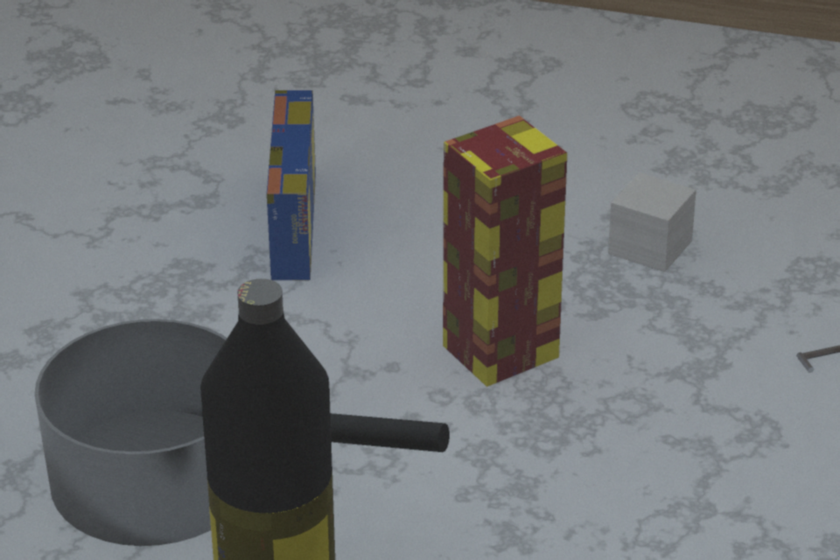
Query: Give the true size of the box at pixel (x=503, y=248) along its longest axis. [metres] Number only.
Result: 0.22
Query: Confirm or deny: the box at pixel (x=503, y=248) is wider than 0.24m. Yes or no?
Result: no
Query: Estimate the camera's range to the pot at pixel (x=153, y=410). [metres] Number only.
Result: 1.90
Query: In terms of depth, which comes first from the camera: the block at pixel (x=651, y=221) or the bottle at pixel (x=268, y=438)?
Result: bottle
